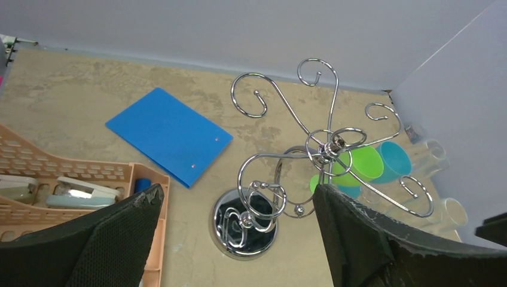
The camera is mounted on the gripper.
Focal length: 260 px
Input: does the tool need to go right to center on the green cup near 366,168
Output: yes
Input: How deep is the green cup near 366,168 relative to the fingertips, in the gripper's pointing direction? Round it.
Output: about 0.24 meters
